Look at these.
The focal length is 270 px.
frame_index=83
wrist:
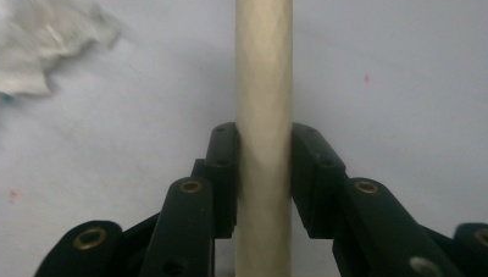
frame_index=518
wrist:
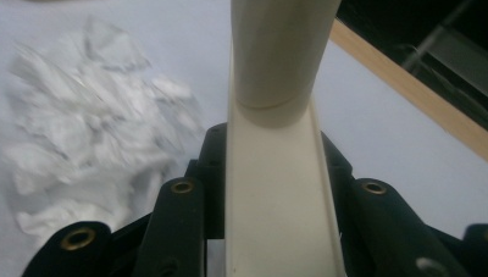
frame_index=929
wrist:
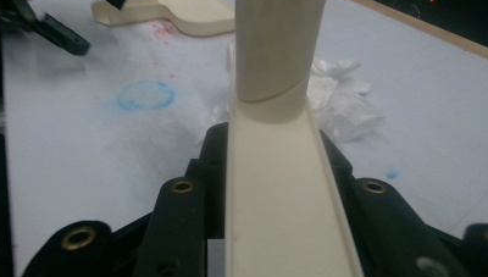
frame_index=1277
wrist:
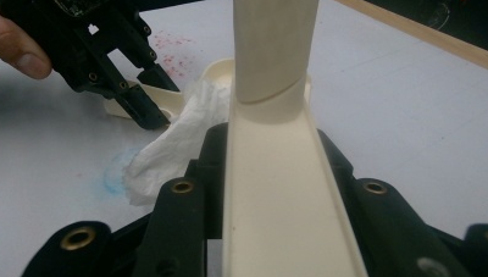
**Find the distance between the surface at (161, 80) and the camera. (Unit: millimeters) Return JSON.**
{"result_mm": 229}

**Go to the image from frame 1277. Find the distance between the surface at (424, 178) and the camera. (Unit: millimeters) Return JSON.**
{"result_mm": 200}

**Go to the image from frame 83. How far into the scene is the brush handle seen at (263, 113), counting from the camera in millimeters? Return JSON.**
{"result_mm": 90}

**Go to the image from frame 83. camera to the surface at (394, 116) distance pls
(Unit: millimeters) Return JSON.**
{"result_mm": 155}

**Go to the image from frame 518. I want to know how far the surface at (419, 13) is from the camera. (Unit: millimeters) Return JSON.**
{"result_mm": 1372}

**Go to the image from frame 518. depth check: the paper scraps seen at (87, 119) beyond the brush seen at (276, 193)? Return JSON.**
{"result": true}

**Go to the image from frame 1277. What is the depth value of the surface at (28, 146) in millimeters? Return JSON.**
{"result_mm": 215}

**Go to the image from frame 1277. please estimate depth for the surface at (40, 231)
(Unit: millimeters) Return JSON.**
{"result_mm": 166}

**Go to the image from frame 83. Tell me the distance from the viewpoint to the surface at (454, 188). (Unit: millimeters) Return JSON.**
{"result_mm": 141}

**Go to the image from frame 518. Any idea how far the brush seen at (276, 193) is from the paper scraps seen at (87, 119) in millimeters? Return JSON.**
{"result_mm": 193}

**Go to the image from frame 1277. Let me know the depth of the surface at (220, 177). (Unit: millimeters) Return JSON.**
{"result_mm": 81}

